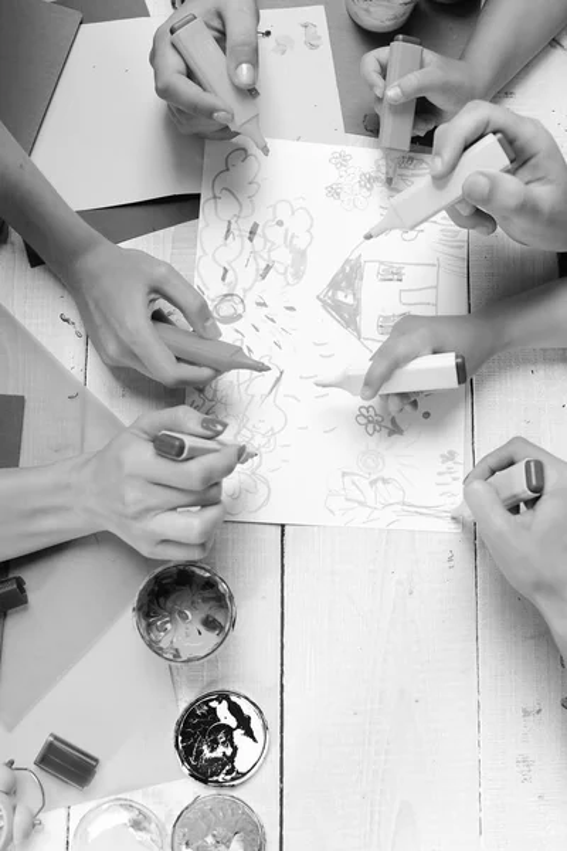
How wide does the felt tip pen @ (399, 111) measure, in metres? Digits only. 0.024
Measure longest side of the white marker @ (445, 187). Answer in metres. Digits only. 0.122
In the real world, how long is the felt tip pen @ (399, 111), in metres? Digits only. 0.114
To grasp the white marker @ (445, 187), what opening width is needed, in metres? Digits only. 0.026
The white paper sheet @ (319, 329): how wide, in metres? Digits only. 0.222
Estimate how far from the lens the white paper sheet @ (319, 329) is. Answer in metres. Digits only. 1.149
